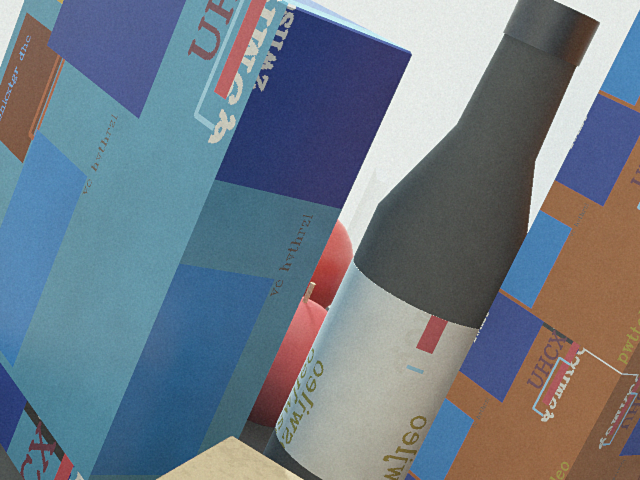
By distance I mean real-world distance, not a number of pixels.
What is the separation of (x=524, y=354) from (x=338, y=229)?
300 mm

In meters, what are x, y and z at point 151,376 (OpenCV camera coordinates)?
(-0.056, 0.045, 0.369)

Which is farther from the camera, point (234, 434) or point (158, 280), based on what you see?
point (234, 434)

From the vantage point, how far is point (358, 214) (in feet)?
11.58

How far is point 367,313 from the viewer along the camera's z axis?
403 millimetres

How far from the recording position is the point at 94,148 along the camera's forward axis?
0.40 meters

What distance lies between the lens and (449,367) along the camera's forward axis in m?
0.41

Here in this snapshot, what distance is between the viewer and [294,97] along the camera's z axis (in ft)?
1.15

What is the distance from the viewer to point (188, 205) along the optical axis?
1.166ft

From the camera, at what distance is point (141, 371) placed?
0.37m

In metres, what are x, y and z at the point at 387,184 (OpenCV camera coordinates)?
(0.208, -0.171, 3.435)

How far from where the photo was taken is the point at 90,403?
1.245ft

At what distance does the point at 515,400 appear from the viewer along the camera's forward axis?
38.6 cm

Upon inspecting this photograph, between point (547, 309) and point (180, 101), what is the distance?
0.14m

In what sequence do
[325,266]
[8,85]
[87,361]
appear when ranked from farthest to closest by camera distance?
[325,266], [8,85], [87,361]

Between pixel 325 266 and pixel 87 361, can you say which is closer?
pixel 87 361

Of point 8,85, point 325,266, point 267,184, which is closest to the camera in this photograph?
point 267,184

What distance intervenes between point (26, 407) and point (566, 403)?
0.638 feet

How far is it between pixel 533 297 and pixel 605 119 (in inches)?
2.58

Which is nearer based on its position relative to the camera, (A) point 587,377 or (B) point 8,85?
(A) point 587,377

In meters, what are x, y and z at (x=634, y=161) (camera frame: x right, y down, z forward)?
(0.103, -0.026, 0.366)

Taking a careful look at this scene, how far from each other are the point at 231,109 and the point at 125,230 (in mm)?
63

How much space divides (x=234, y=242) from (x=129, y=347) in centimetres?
4.9
